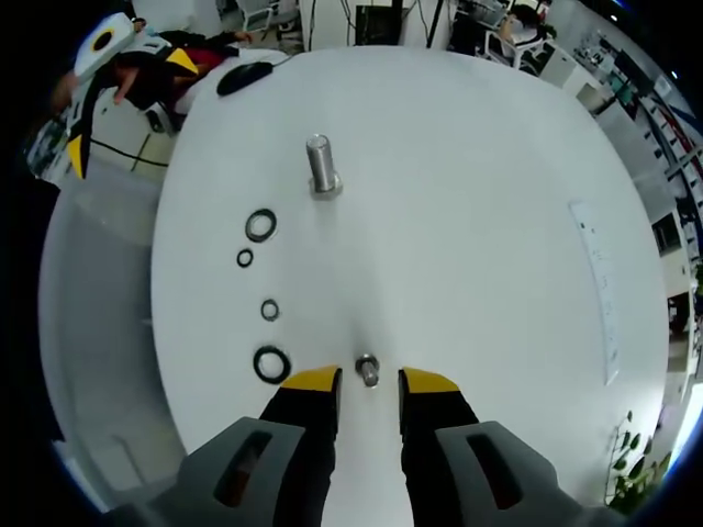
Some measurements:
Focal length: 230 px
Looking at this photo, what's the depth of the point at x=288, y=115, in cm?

about 25.1 centimeters

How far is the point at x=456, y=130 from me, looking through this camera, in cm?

about 25.1 centimeters

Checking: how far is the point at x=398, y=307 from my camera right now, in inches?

about 7.5 inches

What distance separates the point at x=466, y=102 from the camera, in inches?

about 10.7 inches

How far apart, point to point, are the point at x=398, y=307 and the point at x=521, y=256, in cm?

about 14.9 centimeters

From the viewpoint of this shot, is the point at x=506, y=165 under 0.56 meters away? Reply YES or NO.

YES

